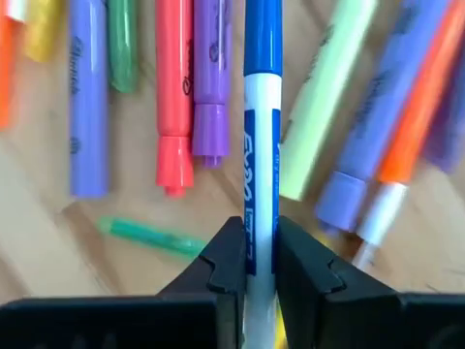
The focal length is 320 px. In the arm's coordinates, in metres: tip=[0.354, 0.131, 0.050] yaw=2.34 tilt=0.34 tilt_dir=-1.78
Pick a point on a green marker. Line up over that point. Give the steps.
Green marker: pixel (316, 105)
Where the gripper would land: (270, 203)
Error right in the picture ≈ 0.020 m
Error up in the picture ≈ 0.046 m
Picture right, in the arm's axes = (cos(yaw), sin(yaw)) = (cos(2.34), sin(2.34)) = (-0.696, 0.718)
Picture up, in the arm's axes = (-sin(yaw), cos(yaw)) = (-0.718, -0.696)
Move = error right × picture right + error up × picture up = 0.020 × (-0.696, 0.718) + 0.046 × (-0.718, -0.696) = (-0.047, -0.018) m
Target = tip + move = (0.354, 0.131) + (-0.047, -0.018) = (0.307, 0.113) m
Distance to move = √((-0.047)² + (-0.018)²) = 0.050 m
Lined up to begin with (within 0.02 m)? 0.050 ≥ 0.02, so no
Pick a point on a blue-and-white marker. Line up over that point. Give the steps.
Blue-and-white marker: pixel (264, 17)
Where the gripper would land: (270, 203)
Error right in the picture ≈ 0.002 m
Error up in the picture ≈ 0.064 m
Picture right, in the arm's axes = (cos(yaw), sin(yaw)) = (cos(2.34), sin(2.34)) = (-0.696, 0.718)
Picture up, in the arm's axes = (-sin(yaw), cos(yaw)) = (-0.718, -0.696)
Move = error right × picture right + error up × picture up = 0.002 × (-0.696, 0.718) + 0.064 × (-0.718, -0.696) = (-0.047, -0.043) m
Target = tip + move = (0.354, 0.131) + (-0.047, -0.043) = (0.307, 0.088) m
Distance to move = √((-0.047)² + (-0.043)²) = 0.064 m
Lined up to begin with (within 0.02 m)? 0.064 ≥ 0.02, so no
